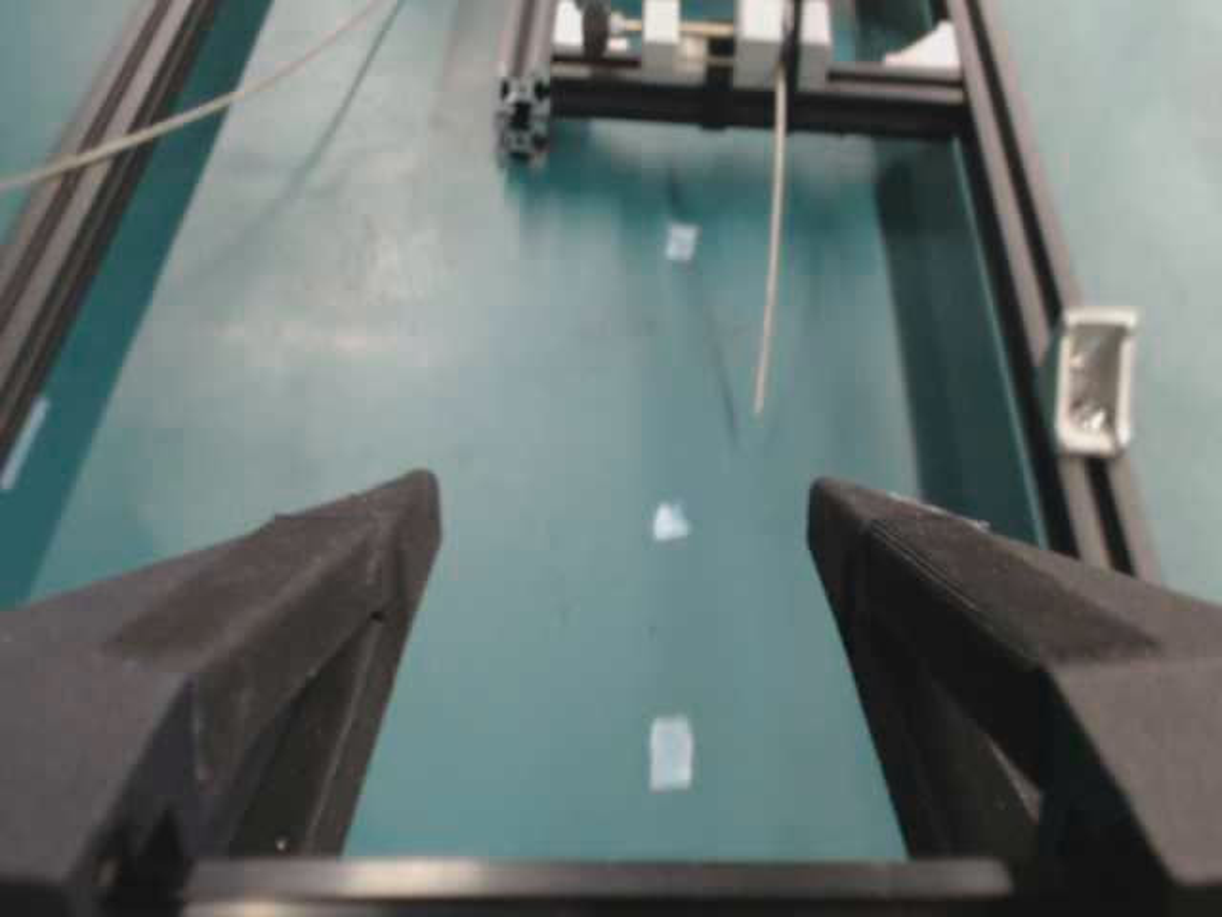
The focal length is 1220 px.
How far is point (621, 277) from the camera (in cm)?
41.5
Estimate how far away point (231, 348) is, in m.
0.39
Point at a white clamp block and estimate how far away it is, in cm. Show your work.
Location: (749, 39)
Edges: (737, 43), (782, 44)
Size in pixels = sqrt((782 - 737)^2 + (44 - 43)^2) = 45 px
Physical size: about 1.6 cm
Depth = focal length * physical size / size in pixels = 1220 * 1.6 / 45 = 43.4 cm
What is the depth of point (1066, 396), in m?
0.32
